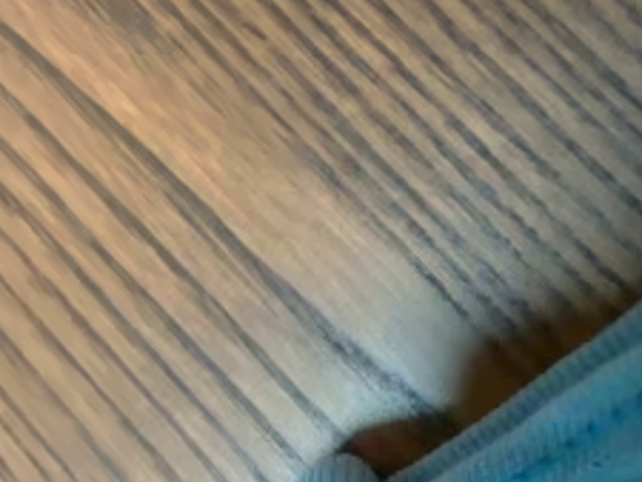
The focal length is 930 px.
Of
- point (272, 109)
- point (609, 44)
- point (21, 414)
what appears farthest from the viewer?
point (21, 414)

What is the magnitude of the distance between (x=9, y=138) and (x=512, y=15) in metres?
0.079

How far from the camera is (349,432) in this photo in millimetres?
119

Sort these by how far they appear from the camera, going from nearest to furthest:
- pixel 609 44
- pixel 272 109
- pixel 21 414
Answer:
pixel 609 44 < pixel 272 109 < pixel 21 414

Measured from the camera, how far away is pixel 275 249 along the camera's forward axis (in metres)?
0.119

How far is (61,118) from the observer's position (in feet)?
0.441

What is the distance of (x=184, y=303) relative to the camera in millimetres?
129

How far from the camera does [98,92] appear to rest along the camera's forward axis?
130mm

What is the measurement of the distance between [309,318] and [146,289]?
27 millimetres

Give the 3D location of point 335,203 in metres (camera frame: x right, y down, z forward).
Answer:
(0.002, -0.004, 0.114)

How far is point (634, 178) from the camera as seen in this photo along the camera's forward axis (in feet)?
0.311

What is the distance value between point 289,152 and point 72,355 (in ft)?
0.171

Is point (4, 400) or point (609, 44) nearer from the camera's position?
point (609, 44)

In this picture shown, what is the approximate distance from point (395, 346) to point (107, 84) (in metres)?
0.054

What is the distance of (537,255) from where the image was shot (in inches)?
4.00

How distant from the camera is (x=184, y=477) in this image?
13.5 centimetres

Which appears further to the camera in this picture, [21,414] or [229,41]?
[21,414]

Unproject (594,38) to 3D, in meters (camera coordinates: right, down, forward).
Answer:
(0.028, -0.020, 0.095)

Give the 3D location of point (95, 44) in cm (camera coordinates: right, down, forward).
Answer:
(-3.1, -2.7, 12.8)

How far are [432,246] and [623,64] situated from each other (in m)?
0.029

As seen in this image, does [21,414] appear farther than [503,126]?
Yes

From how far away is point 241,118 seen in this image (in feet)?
0.388

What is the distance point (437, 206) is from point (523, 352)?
19 millimetres
